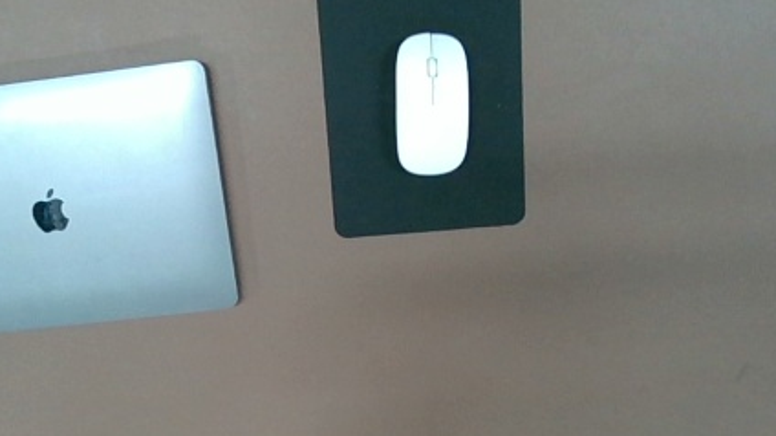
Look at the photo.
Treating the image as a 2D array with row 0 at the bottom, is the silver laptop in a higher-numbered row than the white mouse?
no
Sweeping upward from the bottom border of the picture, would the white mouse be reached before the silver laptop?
no
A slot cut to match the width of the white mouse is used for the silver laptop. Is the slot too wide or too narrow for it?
too narrow
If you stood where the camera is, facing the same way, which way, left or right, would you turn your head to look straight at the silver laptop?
left
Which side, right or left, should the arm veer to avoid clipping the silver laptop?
right
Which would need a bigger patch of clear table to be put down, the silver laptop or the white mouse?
the silver laptop
